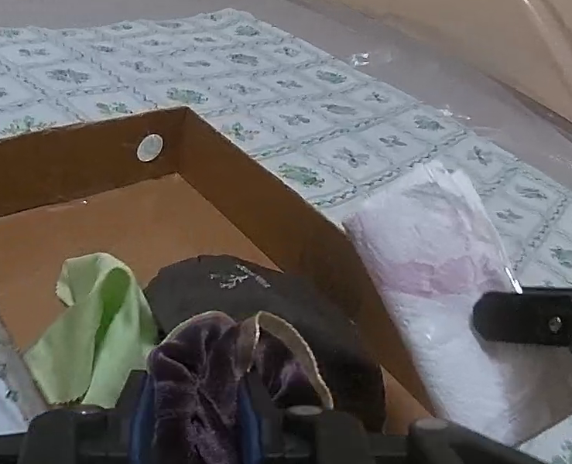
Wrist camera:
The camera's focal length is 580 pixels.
Tell me whether the spot at (367, 54) is closer to the camera than the spot at (553, 162). Write 1 for yes and 0 for no. Answer: 0
Any idea how far the spot at (367, 54) is from the spot at (336, 373)? Answer: approximately 814 millimeters
What's the camera's distance to the spot at (103, 352)? Answer: approximately 288 millimeters
Would you say the spot at (301, 213) lies more than 200 millimeters from where the camera is? Write 1 for yes and 0 for no. Answer: 1
Work out how far the spot at (336, 373) is from the camera's viewpoint. Answer: approximately 319 millimeters
Checking: how far is the spot at (208, 232) from my camera right now? Answer: approximately 440 millimeters
What is the depth value of the spot at (109, 164)? Answer: approximately 438 millimeters
